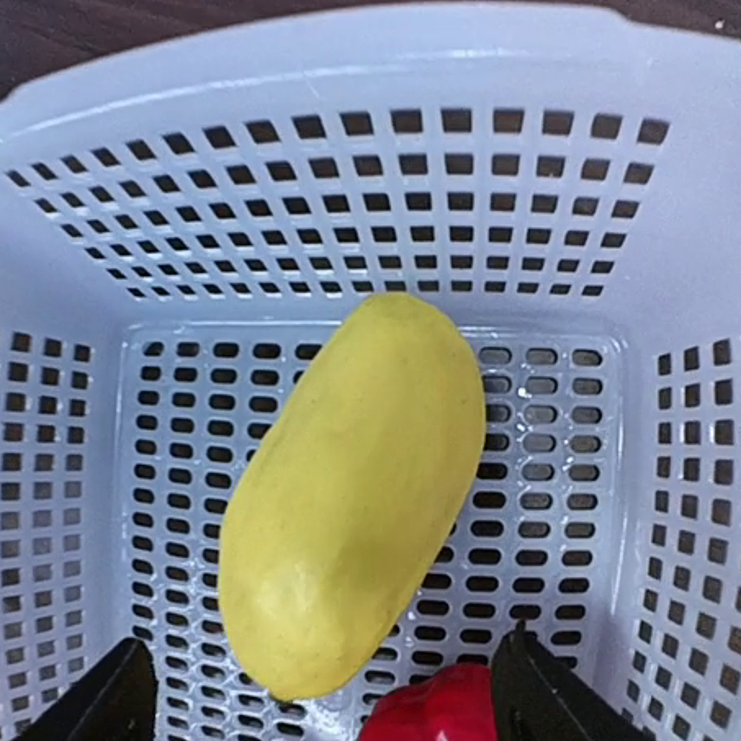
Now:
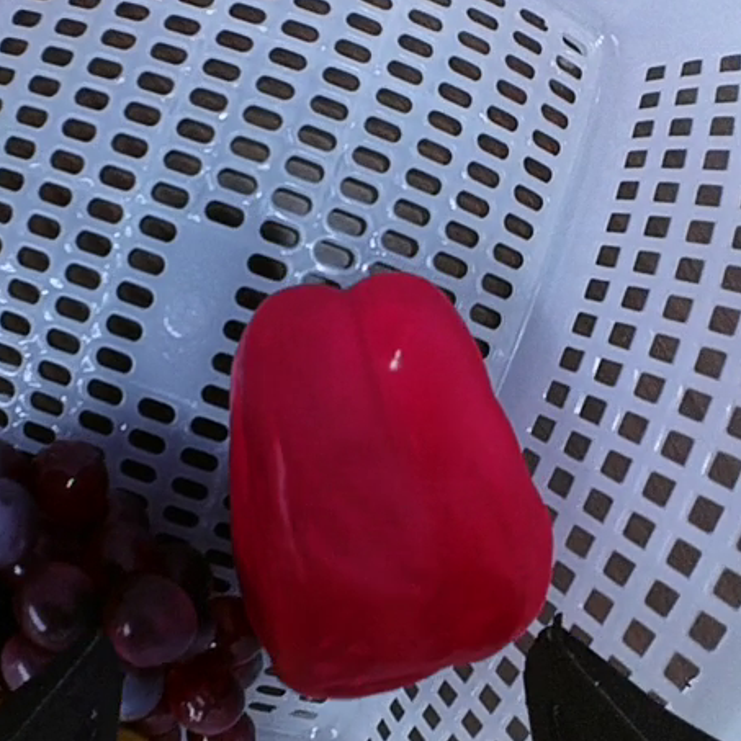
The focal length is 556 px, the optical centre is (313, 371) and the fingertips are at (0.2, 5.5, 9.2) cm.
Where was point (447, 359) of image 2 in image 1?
[480, 740]
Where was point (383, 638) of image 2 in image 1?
out of view
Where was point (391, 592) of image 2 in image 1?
out of view
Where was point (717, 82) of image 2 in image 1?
[714, 376]
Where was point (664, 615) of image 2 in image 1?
out of view
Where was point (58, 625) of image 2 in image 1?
out of view
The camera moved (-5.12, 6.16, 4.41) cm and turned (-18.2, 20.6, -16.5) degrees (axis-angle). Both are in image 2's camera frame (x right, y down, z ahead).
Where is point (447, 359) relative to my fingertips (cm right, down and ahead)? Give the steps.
In image 1: (480, 740)
Lens distortion: noticeable, but triangulation still works here
Without the rotation = (480, 740) rotated by (18.2, -20.6, 16.5) degrees = (196, 522)
Shift in x = 196 - 447 = -251 px
Pixels from centre = 196 - 313 = -117 px
Depth = (focal length × move right - pixels from centre × move ahead) / shift = (556 × (-5.12) - (-117) × 4.41) / (-251) = (-2846.72 - (-515.97)) / (-251) = -2330.75 / (-251) = 9.3 cm
Right of the camera = (x - centre x) × depth / focal length = (447 - 313) × 9.3 / 556 = 2.2 cm
Down from the camera = (y - centre y) × depth / focal length = (359 - 371) × 9.3 / 556 = -0.2 cm
Offset = (right, down, depth) - fingertips = (2.2, -0.2, 9.3) - (0.2, 5.5, 9.2) = (2.0, -5.7, 0.1) cm
Would the fingertips close on that exact spot? no
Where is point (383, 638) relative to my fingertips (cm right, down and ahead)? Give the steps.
In image 1: out of view, so can't triangulate
Depth by eye ≈ 9.6 cm
Right of the camera ≈ 1.3 cm
Down from the camera ≈ 5.0 cm
Offset = (right, down, depth) - fingertips = (1.3, 5.0, 9.6) - (0.2, 5.5, 9.2) = (1.1, -0.5, 0.4) cm
Would the fingertips close on that exact spot? yes
